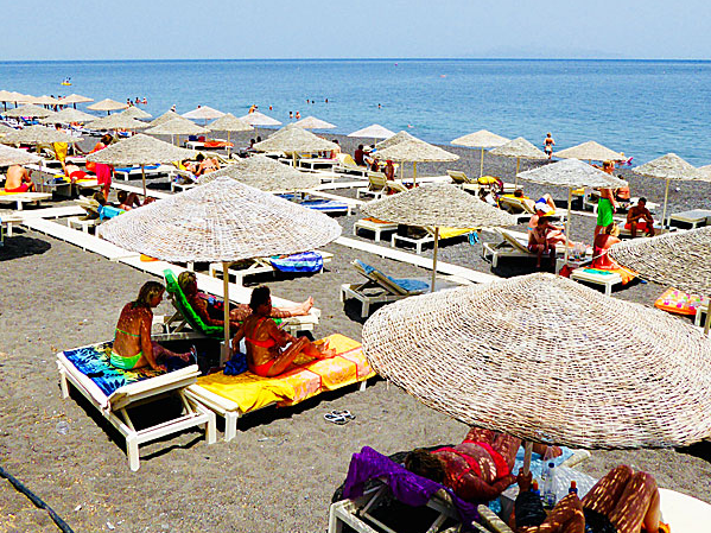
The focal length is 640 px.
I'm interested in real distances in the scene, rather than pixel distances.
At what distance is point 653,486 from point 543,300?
4.18ft

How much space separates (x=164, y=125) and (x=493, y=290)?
2031 centimetres

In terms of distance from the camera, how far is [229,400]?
5924mm

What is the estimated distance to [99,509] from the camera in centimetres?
482

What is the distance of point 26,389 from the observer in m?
6.67

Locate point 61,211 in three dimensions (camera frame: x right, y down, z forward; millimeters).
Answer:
(-7123, -1329, 15735)

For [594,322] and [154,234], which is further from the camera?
[154,234]

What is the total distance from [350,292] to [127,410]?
3910 mm

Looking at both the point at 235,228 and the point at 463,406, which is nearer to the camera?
the point at 463,406

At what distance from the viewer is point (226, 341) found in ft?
23.3

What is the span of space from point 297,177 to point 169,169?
12.1 m

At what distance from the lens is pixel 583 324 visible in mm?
3643

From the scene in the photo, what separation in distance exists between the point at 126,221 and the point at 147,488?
3039mm

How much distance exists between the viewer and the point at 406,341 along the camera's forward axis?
4.10 metres

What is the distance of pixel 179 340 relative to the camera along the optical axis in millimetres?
7960

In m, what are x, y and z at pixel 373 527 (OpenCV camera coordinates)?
(0.13, 1.80, 4.44)

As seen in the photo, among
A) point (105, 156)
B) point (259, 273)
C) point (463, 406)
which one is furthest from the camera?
point (105, 156)

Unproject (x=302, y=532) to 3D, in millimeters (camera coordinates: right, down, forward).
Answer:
(-380, 1910, 4636)

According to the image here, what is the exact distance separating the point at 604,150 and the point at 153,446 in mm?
17287

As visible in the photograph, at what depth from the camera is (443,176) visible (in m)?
25.2

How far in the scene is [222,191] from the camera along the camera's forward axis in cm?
681

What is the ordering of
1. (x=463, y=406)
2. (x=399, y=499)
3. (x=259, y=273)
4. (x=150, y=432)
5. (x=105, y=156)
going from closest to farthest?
(x=463, y=406), (x=399, y=499), (x=150, y=432), (x=259, y=273), (x=105, y=156)

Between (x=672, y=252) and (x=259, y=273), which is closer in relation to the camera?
(x=672, y=252)
